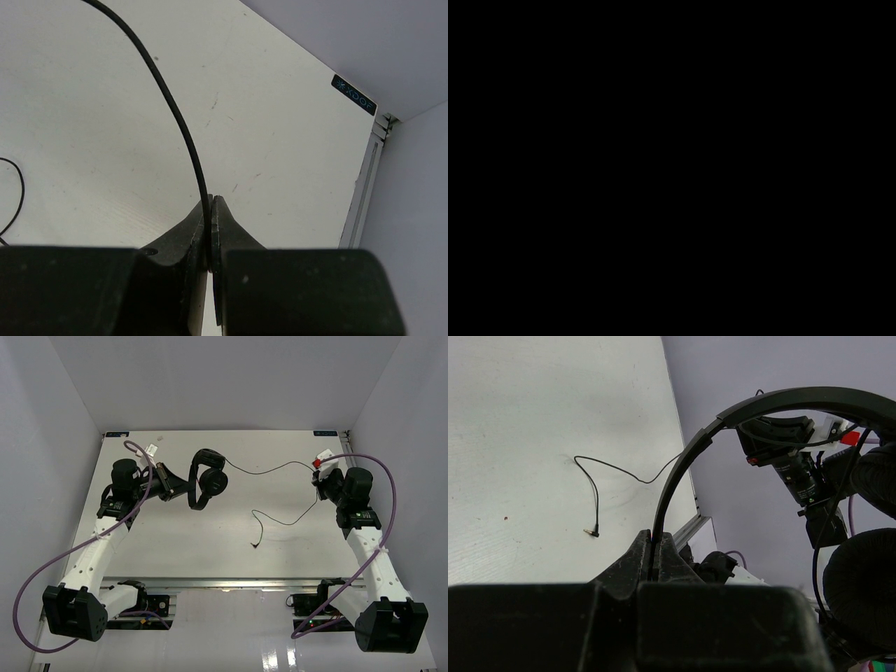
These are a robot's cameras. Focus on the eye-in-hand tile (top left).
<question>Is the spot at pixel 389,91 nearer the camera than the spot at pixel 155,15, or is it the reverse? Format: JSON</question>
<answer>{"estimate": "spot at pixel 155,15"}</answer>
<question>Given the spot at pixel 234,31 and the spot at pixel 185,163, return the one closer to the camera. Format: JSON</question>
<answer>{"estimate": "spot at pixel 185,163"}</answer>
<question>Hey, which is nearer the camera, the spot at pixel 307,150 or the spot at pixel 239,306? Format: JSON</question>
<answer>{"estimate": "spot at pixel 239,306"}</answer>
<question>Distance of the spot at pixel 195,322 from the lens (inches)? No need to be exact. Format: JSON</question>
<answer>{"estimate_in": 3}</answer>
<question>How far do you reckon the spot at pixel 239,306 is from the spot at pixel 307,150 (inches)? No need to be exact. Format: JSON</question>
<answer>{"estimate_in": 18}</answer>
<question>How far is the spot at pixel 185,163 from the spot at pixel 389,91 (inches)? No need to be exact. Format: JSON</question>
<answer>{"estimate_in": 17}</answer>
